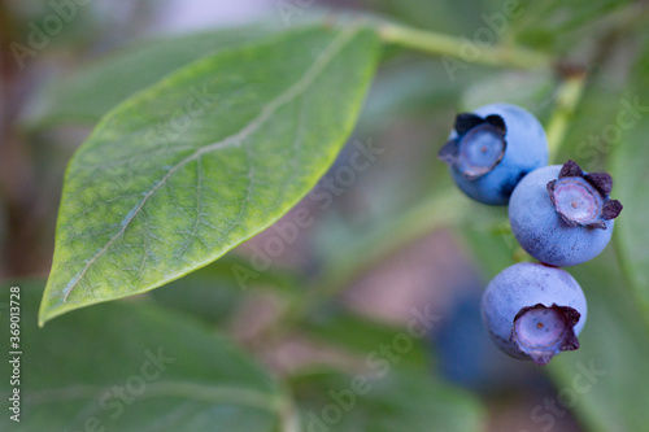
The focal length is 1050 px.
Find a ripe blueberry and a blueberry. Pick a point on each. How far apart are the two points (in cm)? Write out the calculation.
Ripe blueberry: at (493, 151), depth ≈ 13.3 cm
Blueberry: at (534, 312), depth ≈ 12.2 cm
Offset in the image plane ≈ 2.0 cm
Depth offset = 13.3 - 12.2 = 1.1 cm
Distance = √(offset in the image plane² + depth offset²) = √(2.0² + 1.1²) = 2.3 cm
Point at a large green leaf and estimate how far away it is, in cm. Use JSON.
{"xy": [204, 162], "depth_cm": 13.5}
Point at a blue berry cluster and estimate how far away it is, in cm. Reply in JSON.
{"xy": [538, 226], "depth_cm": 12.2}
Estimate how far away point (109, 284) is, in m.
0.119
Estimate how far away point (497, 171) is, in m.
0.131
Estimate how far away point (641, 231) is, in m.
0.149
